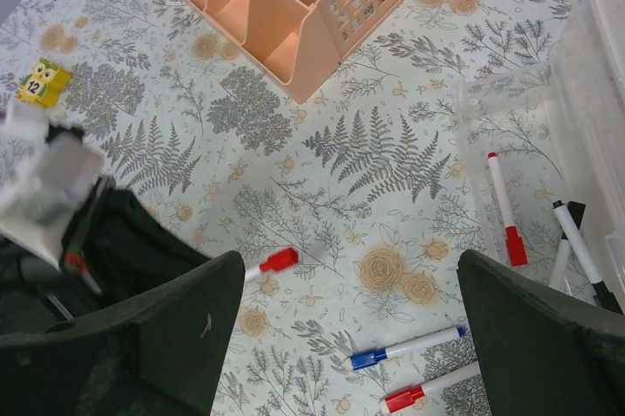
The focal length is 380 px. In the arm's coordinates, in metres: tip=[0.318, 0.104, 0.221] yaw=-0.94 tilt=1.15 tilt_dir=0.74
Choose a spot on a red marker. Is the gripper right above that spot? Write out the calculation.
Red marker: at (401, 399)
Spot straight below the gripper: (410, 288)
Error right in the picture ≈ -0.010 m
Error up in the picture ≈ -0.094 m
Picture right, in the arm's axes = (cos(yaw), sin(yaw)) = (cos(-0.94), sin(-0.94)) = (0.590, -0.808)
Picture up, in the arm's axes = (-sin(yaw), cos(yaw)) = (0.808, 0.590)
Move = error right × picture right + error up × picture up = -0.010 × (0.590, -0.808) + (-0.094) × (0.808, 0.590) = (-0.082, -0.047) m
Target = tip + move = (0.318, 0.104) + (-0.082, -0.047) = (0.236, 0.057) m
Distance to move = √((-0.082)² + (-0.047)²) = 0.095 m
Lined up (within 0.02 m)? 0.095 ≥ 0.02, so no
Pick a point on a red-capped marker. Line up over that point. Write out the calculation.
Red-capped marker: at (516, 249)
Spot straight below the gripper: (410, 288)
Error right in the picture ≈ 0.094 m
Error up in the picture ≈ 0.030 m
Picture right, in the arm's axes = (cos(yaw), sin(yaw)) = (cos(-0.94), sin(-0.94)) = (0.590, -0.808)
Picture up, in the arm's axes = (-sin(yaw), cos(yaw)) = (0.808, 0.590)
Move = error right × picture right + error up × picture up = 0.094 × (0.590, -0.808) + 0.030 × (0.808, 0.590) = (0.080, -0.058) m
Target = tip + move = (0.318, 0.104) + (0.080, -0.058) = (0.398, 0.046) m
Distance to move = √(0.080² + (-0.058)²) = 0.099 m
Lined up before the move (within 0.02 m)? 0.099 ≥ 0.02, so no
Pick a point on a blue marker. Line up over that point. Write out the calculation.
Blue marker: at (363, 360)
Spot straight below the gripper: (410, 288)
Error right in the picture ≈ -0.043 m
Error up in the picture ≈ -0.063 m
Picture right, in the arm's axes = (cos(yaw), sin(yaw)) = (cos(-0.94), sin(-0.94)) = (0.590, -0.808)
Picture up, in the arm's axes = (-sin(yaw), cos(yaw)) = (0.808, 0.590)
Move = error right × picture right + error up × picture up = -0.043 × (0.590, -0.808) + (-0.063) × (0.808, 0.590) = (-0.076, -0.002) m
Target = tip + move = (0.318, 0.104) + (-0.076, -0.002) = (0.242, 0.102) m
Distance to move = √((-0.076)² + (-0.002)²) = 0.076 m
Lined up before the move (within 0.02 m)? 0.076 ≥ 0.02, so no
